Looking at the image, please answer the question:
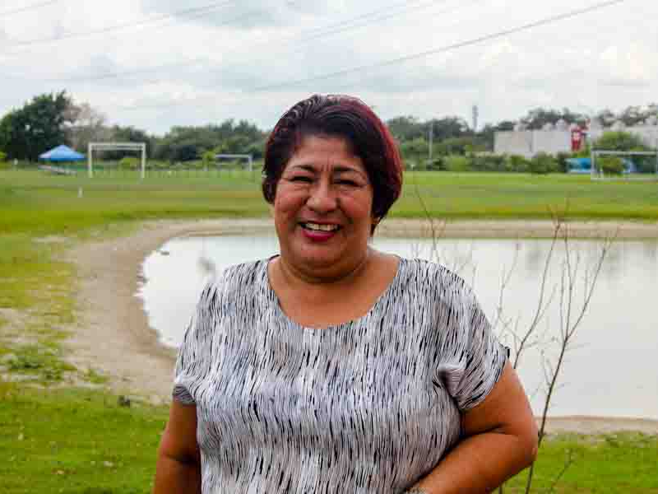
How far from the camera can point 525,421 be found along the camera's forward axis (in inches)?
65.9

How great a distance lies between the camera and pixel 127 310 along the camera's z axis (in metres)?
15.4

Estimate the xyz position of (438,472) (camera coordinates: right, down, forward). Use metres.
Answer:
(0.18, 0.37, 1.65)

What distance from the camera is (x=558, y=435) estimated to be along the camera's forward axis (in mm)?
8164

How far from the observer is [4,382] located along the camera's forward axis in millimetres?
9242

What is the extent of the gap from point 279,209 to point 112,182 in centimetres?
5053

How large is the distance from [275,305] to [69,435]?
5565 mm

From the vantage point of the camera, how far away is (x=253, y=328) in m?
1.74

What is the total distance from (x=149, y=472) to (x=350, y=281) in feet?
14.8

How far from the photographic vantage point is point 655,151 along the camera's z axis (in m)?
54.6

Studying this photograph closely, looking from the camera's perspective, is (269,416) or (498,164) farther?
(498,164)

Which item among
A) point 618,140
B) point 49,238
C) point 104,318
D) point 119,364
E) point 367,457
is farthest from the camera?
point 618,140

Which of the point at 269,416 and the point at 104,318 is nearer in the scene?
the point at 269,416

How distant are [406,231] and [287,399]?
2293cm

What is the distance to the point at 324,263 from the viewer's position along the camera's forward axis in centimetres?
172

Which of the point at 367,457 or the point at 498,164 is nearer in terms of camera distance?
the point at 367,457

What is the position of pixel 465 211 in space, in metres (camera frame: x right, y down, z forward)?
(4.63, -1.22, 33.66)

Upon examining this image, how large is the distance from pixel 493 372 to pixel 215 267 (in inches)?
761

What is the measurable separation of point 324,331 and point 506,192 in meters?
42.8

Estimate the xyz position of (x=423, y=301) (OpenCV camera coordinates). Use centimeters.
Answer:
(16, 9, 169)

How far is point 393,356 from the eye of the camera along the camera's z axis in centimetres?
164

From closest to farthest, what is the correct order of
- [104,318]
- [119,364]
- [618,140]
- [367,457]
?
[367,457] → [119,364] → [104,318] → [618,140]

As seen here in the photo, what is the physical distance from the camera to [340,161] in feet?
5.65
